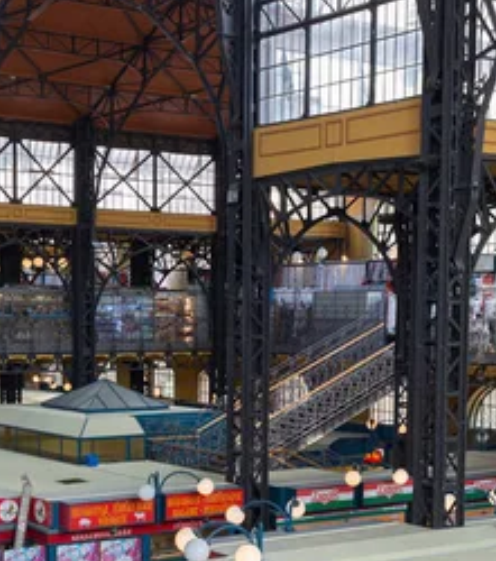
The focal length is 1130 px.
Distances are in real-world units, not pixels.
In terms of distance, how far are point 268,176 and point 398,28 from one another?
4333mm

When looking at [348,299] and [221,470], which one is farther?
[348,299]

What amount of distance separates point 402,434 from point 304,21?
1036 centimetres

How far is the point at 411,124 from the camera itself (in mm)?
20700

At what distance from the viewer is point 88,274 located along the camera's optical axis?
39.7 m

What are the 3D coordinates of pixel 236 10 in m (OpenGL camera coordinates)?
(-0.25, 5.69, -24.50)

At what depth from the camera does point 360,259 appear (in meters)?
53.3

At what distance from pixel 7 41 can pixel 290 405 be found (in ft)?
46.7

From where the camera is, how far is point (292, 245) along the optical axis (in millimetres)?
24527

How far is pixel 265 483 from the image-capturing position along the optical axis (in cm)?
2394

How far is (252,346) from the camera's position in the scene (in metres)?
24.4

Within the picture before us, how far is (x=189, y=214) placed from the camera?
44281 millimetres

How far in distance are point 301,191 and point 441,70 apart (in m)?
6.38

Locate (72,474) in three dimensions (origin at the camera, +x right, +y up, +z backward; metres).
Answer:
(-4.00, -4.43, -25.52)

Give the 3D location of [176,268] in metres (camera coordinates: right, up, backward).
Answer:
(-3.00, 0.49, -47.27)

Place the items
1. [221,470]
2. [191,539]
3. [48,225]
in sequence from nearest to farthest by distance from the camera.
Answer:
[191,539] → [221,470] → [48,225]

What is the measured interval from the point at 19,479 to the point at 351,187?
9.99m

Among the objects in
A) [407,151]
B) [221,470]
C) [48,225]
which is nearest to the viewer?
[407,151]

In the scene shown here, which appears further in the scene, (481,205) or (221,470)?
(221,470)

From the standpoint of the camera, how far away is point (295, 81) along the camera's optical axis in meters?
23.4

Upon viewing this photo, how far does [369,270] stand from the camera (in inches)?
1862

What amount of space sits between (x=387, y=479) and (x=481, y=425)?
14.7 meters

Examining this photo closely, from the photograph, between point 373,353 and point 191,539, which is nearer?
point 191,539
